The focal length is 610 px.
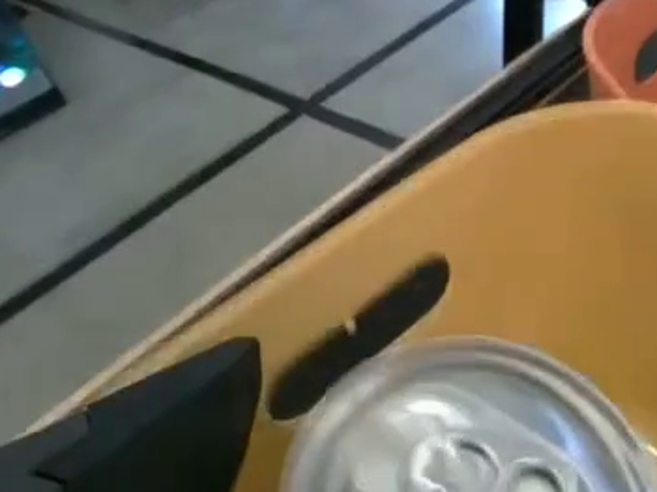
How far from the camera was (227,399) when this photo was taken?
9.3 cm

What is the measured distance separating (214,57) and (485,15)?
1.007m

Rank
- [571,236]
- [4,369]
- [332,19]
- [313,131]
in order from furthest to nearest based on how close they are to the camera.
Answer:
1. [332,19]
2. [313,131]
3. [4,369]
4. [571,236]

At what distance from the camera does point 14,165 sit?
2.052m

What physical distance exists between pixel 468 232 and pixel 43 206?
1.896 m

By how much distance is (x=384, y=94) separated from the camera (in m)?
1.922

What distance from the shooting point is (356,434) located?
0.098m

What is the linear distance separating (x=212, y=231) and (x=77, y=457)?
1.579 meters

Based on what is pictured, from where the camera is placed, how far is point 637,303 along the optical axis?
187 millimetres

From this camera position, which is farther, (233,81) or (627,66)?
(233,81)

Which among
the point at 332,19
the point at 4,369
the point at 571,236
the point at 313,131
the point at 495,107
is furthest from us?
the point at 332,19

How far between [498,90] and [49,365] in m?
1.323

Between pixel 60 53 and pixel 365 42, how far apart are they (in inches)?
49.20

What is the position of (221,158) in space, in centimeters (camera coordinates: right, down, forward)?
(-30.1, -25.6, 184.7)

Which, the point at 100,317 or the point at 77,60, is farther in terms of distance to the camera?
the point at 77,60

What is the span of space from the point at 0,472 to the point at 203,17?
2747mm

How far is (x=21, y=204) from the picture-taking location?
1891mm

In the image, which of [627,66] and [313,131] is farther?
[313,131]

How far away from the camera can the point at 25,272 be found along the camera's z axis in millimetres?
1671

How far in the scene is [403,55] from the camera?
6.831 ft

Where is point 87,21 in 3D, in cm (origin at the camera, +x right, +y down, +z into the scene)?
(-102.1, -96.7, 281.6)

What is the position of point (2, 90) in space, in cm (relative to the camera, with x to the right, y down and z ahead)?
(-105.6, -51.0, 218.6)

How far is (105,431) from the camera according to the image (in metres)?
0.073
